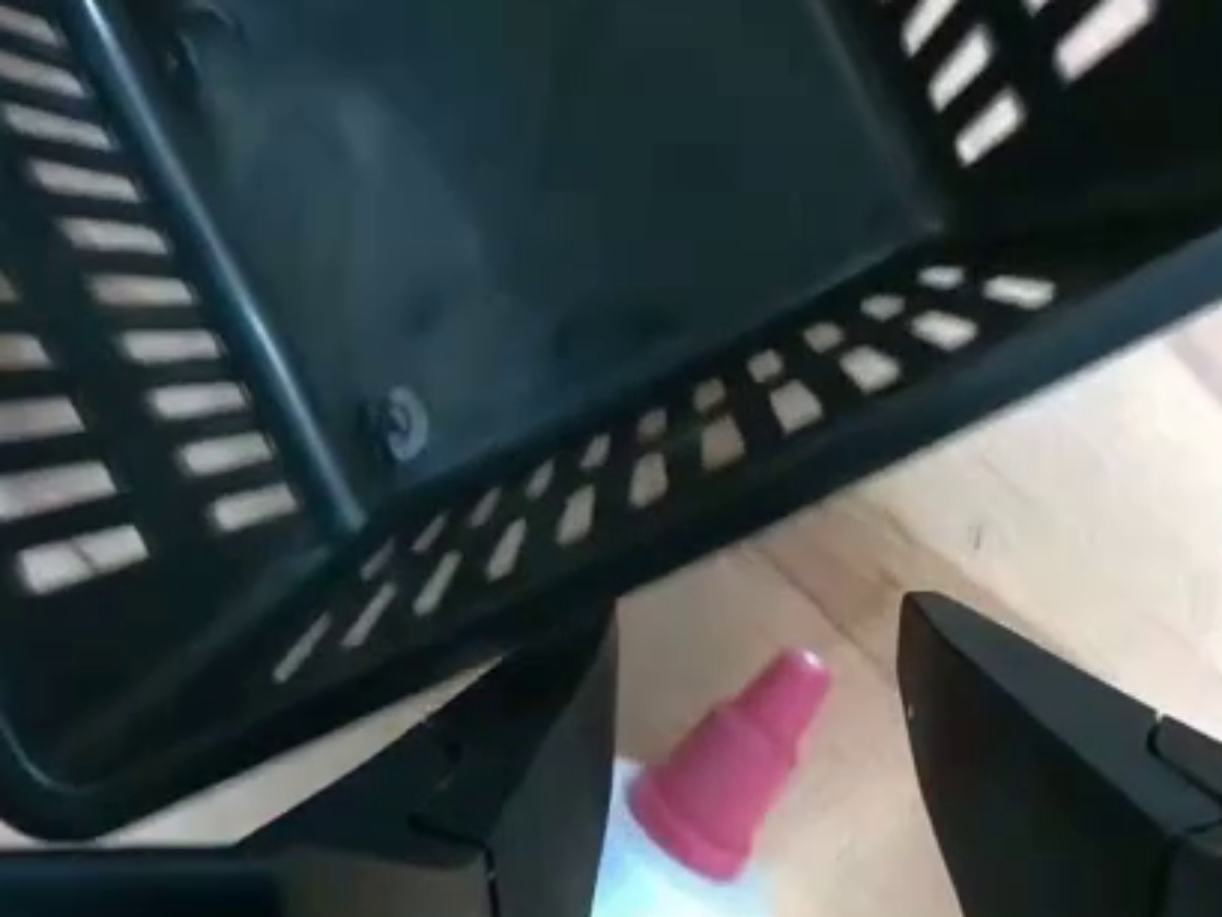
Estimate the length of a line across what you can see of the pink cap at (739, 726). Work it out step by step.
Physical size ~ 2.8 cm
Edge pixels: (672, 857), (778, 653)
Size in the image = sqrt((778 - 672)**2 + (857 - 653)**2) = 230 px
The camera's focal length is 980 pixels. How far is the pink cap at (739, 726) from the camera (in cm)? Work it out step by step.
Depth = focal length * physical size / size in the image = 980 * 2.8 / 230 = 11.9 cm
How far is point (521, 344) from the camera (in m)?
0.124
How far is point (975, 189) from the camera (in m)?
0.113
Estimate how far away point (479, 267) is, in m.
0.123
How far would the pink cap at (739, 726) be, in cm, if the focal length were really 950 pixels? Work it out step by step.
Depth = focal length * physical size / size in the image = 950 * 2.8 / 230 = 11.6 cm
